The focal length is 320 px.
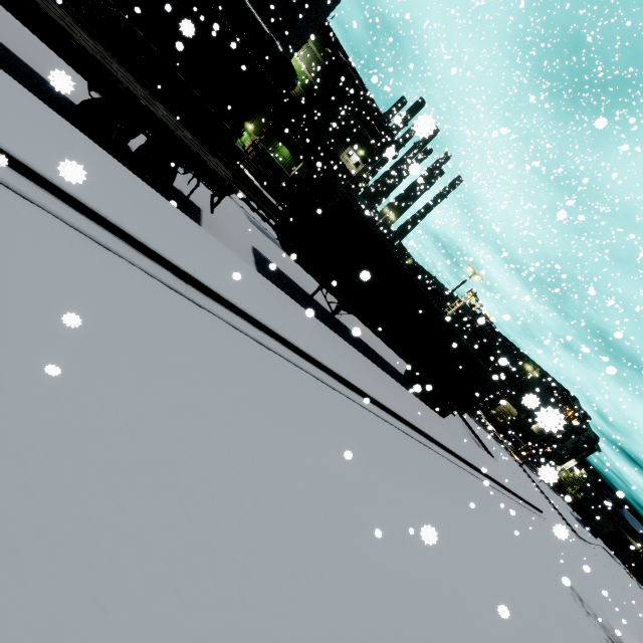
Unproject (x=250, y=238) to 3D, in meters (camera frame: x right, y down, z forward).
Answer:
(-3.04, -3.56, 13.80)

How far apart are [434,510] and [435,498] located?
712 mm

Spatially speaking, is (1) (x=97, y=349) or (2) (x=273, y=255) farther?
(2) (x=273, y=255)

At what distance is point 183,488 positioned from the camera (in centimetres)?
321

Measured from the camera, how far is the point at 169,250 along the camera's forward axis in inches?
231

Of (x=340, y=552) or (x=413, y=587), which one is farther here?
(x=413, y=587)

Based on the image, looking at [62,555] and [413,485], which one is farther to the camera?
[413,485]

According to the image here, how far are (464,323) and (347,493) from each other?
196 ft

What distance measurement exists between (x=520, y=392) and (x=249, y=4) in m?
83.8

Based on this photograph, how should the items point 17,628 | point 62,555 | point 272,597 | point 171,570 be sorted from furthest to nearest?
point 272,597 > point 171,570 > point 62,555 > point 17,628

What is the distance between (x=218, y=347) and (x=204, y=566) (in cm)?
324

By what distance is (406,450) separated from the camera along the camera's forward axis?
9.55m

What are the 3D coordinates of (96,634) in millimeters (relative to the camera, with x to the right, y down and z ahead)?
(-1436, 2002, 2057)

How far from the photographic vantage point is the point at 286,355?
734 centimetres

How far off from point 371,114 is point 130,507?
42.3 metres

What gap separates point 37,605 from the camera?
195cm

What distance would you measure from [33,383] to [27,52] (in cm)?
1121

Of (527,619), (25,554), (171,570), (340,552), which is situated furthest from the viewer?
(527,619)

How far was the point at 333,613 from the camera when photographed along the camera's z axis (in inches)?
140

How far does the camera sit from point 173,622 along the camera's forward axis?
2396 millimetres

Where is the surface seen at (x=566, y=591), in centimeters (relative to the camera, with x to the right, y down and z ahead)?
(984, 1086, 1294)

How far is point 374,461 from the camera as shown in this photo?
23.7 feet

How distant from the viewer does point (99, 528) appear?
96.3 inches
